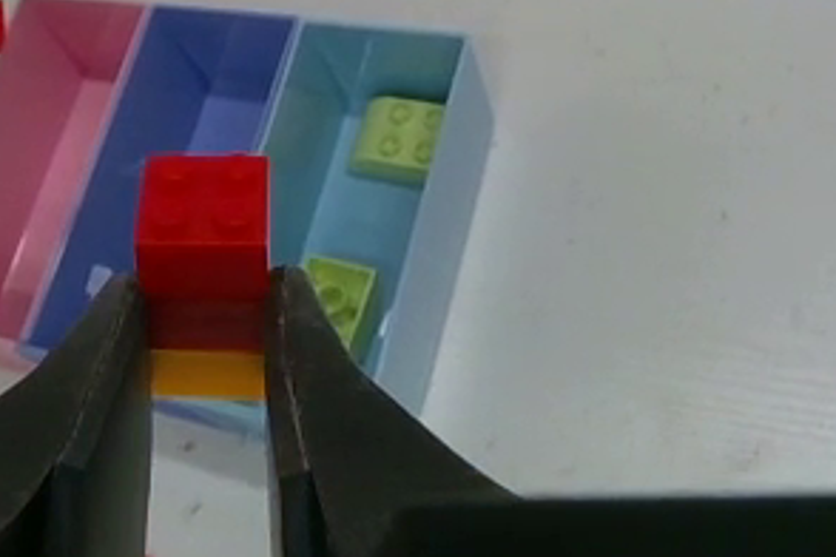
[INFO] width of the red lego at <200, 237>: 1.6 cm
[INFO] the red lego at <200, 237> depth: 13.4 cm
